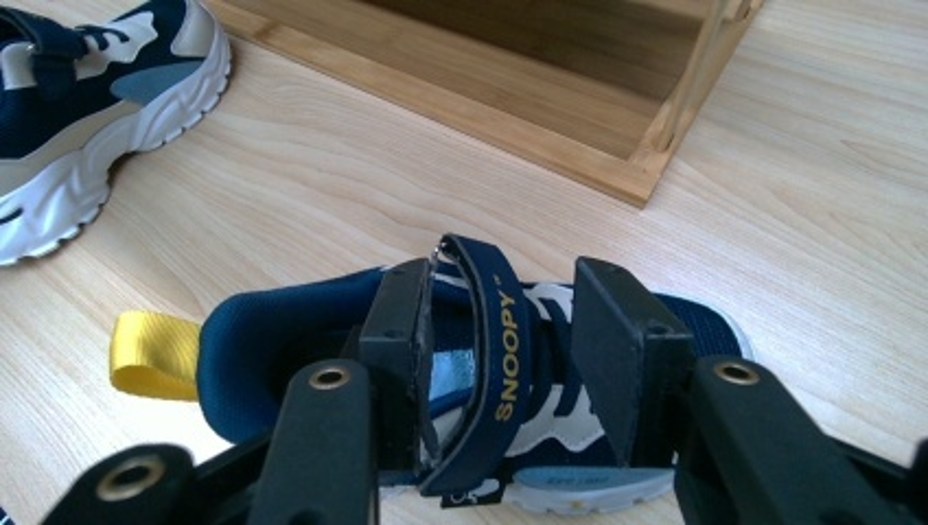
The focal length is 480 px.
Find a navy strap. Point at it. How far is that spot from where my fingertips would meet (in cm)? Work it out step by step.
Where the fingertips would meet: at (500, 290), depth ≈ 11.2 cm
Navy strap: at (497, 407), depth ≈ 14.0 cm
Forward = object depth - fingertip depth = 14.0 - 11.2 = 2.8 cm
Right of the fingertips ≈ 0.1 cm
Down from the fingertips ≈ 3.7 cm
Total distance = √(forward² + right² + down²) = √(2.8² + 0.1² + 3.7²) = 4.6 cm
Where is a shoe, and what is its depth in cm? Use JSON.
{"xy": [110, 84], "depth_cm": 29.9}
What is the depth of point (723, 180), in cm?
27.6
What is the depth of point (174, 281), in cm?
27.9
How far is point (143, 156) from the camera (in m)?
0.332
